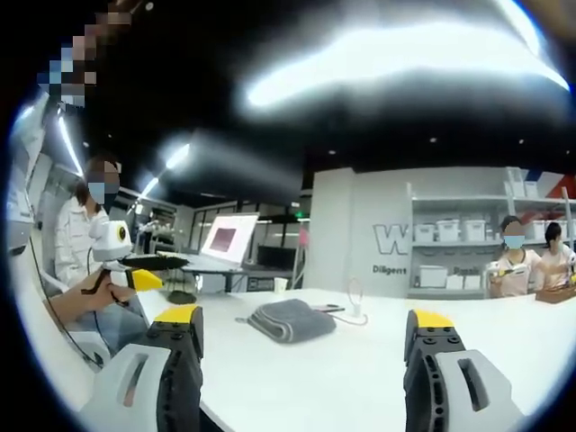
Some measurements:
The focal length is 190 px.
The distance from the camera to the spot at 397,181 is 276.2 centimeters.
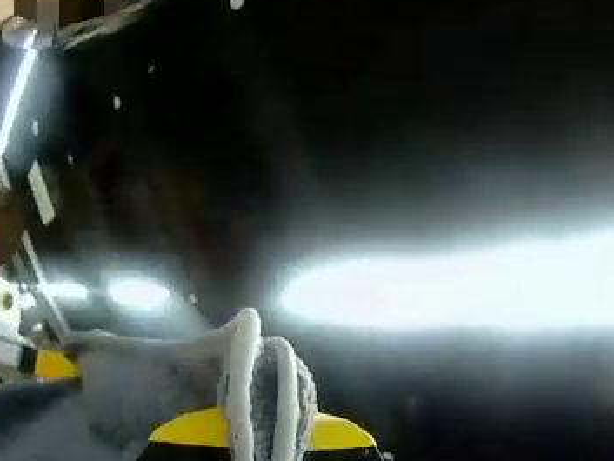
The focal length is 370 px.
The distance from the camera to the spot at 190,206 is 265.2 centimeters.
